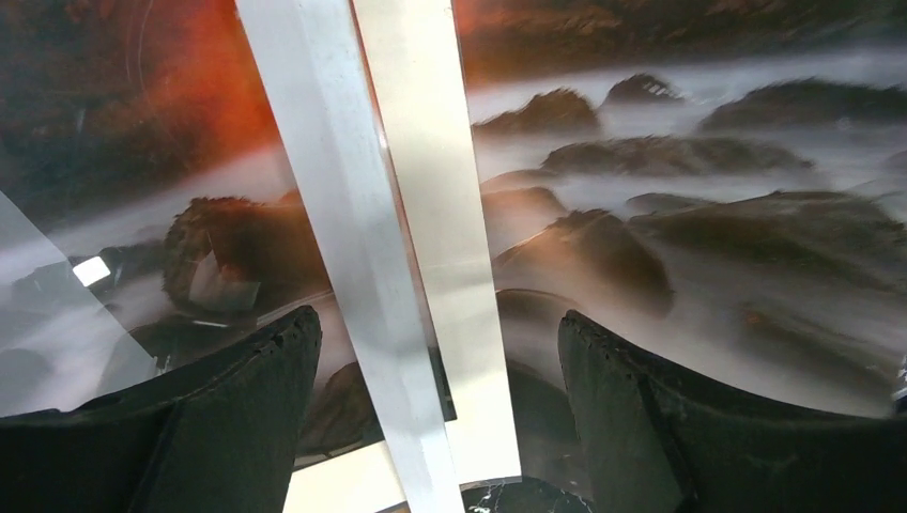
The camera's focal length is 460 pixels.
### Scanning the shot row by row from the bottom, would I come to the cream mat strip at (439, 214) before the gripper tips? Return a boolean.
false

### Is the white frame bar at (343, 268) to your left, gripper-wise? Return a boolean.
true

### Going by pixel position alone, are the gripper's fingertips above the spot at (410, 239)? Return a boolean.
false

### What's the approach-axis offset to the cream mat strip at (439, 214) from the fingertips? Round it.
0.03 metres

